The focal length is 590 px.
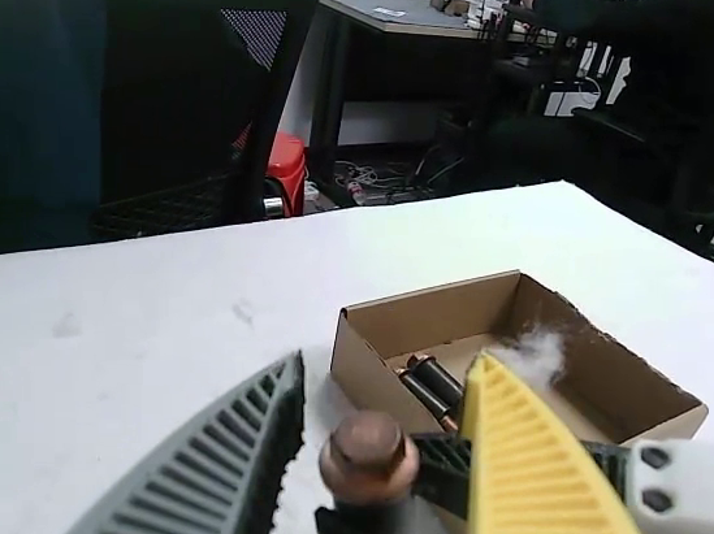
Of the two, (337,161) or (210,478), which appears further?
(337,161)

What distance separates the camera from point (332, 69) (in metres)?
2.252

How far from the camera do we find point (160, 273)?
1.429 feet

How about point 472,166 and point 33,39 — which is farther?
point 472,166

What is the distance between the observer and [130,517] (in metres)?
0.078

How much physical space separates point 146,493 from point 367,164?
2.560 metres

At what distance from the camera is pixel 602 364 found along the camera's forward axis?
370mm

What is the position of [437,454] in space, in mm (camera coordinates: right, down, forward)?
(20, 46, 145)

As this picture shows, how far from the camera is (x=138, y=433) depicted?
1.011ft

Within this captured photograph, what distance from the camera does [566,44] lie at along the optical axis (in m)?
1.917

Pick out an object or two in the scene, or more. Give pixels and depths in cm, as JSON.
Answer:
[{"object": "copper bolt", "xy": [366, 459], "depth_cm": 12.1}, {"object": "box", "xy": [424, 316], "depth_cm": 38.2}]

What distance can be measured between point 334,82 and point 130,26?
72.52 inches

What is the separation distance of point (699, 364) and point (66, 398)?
42.8 cm

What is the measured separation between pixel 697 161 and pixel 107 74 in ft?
5.200

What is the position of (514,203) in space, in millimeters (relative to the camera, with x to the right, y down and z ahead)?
(172, -70, 648)

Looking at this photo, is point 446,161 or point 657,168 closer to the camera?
point 657,168

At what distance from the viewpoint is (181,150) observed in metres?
0.661

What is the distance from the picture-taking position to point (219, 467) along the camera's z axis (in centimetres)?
8.8
